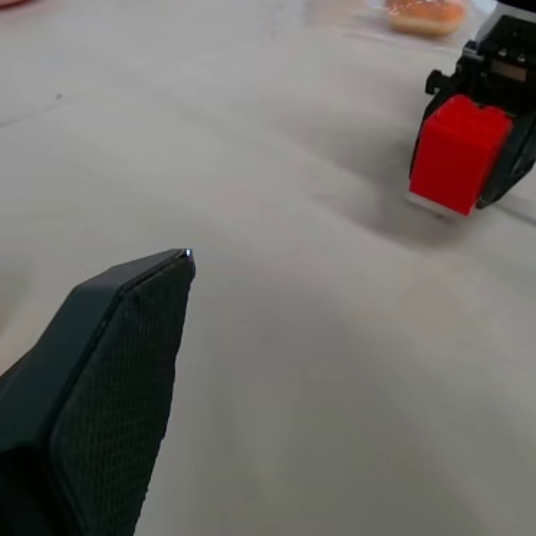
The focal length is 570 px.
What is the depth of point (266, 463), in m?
0.162
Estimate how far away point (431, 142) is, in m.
0.258
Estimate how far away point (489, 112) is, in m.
0.262
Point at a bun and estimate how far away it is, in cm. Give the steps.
Location: (420, 7)
Edge pixels: (385, 5), (465, 14)
Size in the image = √((465 - 385)² + (14 - 5)²) = 81 px
Real size ≈ 7.7 cm
Distance from the camera = focal length × real size / size in the image = 570 × 7.7 / 81 = 54.2 cm
